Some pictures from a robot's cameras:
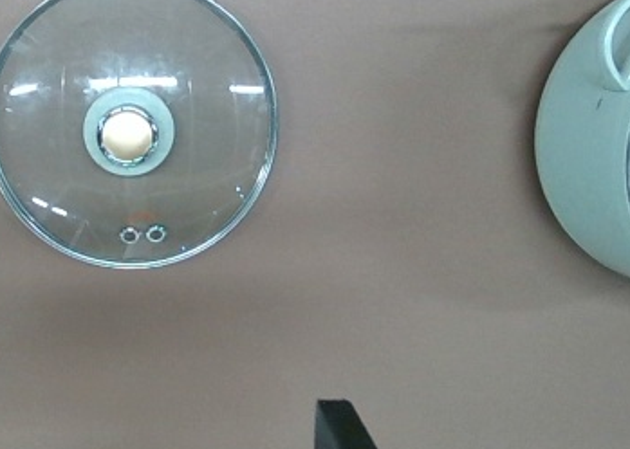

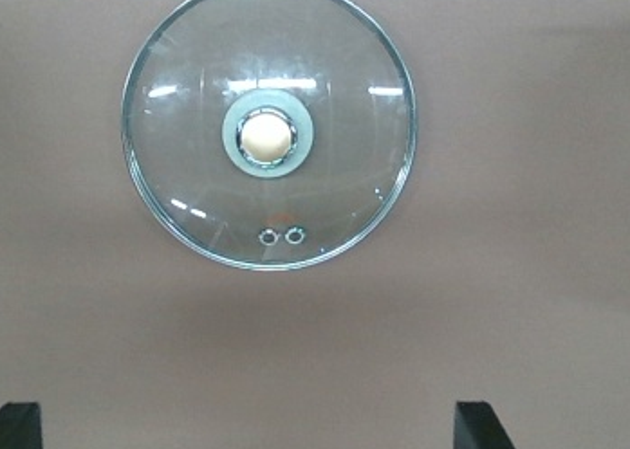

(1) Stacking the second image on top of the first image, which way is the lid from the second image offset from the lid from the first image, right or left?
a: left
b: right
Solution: b: right
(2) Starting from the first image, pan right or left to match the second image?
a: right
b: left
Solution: b: left
